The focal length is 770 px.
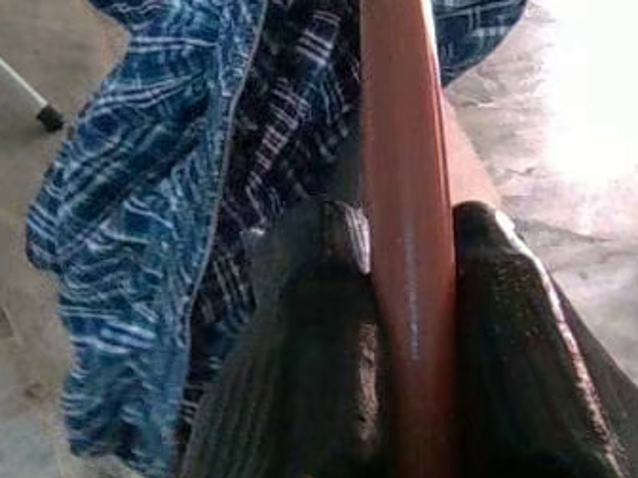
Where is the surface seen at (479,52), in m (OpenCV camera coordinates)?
(0.047, -0.055, 0.228)

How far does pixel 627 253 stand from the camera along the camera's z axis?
1.227 metres

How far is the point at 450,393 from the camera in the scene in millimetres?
69

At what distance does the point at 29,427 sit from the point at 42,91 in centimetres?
48.0

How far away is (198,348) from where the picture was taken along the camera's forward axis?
0.267 m

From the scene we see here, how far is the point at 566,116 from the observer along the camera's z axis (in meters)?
1.396

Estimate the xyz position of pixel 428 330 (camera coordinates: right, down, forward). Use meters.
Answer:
(0.010, 0.008, 0.071)

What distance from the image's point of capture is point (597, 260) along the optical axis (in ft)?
3.913

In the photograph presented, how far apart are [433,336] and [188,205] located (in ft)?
0.563

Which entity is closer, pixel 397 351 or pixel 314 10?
pixel 397 351

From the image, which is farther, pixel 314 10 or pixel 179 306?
pixel 179 306

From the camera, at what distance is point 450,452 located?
6.7 centimetres

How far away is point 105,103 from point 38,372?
66.0cm

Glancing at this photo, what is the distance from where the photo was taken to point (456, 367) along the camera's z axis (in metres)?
0.070

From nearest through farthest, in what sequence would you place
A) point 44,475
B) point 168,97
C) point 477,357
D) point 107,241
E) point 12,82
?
point 477,357, point 168,97, point 107,241, point 44,475, point 12,82

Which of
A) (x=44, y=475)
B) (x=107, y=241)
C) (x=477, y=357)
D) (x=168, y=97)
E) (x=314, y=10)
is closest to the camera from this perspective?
(x=477, y=357)

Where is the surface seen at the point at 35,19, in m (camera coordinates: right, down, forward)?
(-0.417, -0.323, 1.148)

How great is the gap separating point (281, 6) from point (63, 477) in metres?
0.708

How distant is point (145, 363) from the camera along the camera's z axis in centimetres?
29.4

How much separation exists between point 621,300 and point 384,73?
3.824 feet

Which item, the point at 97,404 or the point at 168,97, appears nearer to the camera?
the point at 168,97

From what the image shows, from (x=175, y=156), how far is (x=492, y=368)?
0.196 metres

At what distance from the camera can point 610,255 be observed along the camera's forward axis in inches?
47.67
